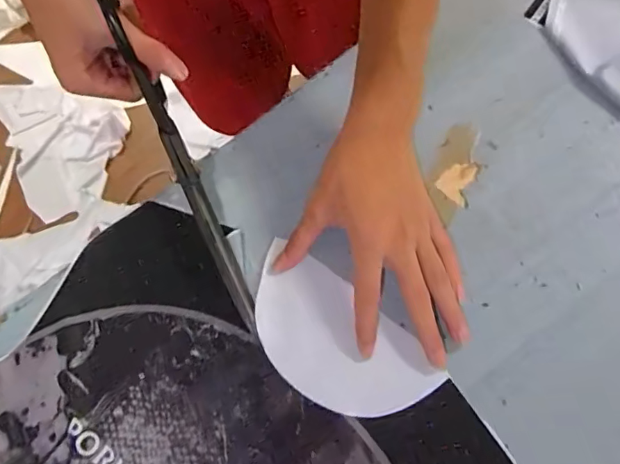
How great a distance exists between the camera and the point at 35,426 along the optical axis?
399 mm

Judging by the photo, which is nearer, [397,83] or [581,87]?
[397,83]

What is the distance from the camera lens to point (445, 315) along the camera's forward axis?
14.32 inches

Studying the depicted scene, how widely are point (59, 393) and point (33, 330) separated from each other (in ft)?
0.184

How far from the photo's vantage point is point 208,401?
1.263ft

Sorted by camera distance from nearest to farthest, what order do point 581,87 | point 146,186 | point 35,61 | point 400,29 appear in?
point 400,29 → point 581,87 → point 146,186 → point 35,61

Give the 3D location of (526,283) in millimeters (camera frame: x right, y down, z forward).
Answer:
(161, 38, 375)

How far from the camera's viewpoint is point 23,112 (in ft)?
4.294

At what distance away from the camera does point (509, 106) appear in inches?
16.04

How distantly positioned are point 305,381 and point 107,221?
966mm

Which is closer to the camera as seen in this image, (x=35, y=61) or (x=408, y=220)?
(x=408, y=220)

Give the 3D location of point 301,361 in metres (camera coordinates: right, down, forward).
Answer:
(-0.007, 0.099, 0.385)

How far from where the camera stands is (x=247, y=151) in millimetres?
429

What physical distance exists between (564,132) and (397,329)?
20.2 cm

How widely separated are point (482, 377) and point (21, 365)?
0.360 m

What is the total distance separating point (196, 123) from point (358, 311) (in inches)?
37.24

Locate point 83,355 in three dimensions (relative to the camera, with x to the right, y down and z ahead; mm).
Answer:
(-182, 99, 405)

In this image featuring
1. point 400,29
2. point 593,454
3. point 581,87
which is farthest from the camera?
point 581,87

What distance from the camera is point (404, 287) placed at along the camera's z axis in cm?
36.4

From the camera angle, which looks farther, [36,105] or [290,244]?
[36,105]

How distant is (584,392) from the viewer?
0.355 meters

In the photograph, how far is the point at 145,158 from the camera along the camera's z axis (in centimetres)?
120.7

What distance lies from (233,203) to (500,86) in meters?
0.238
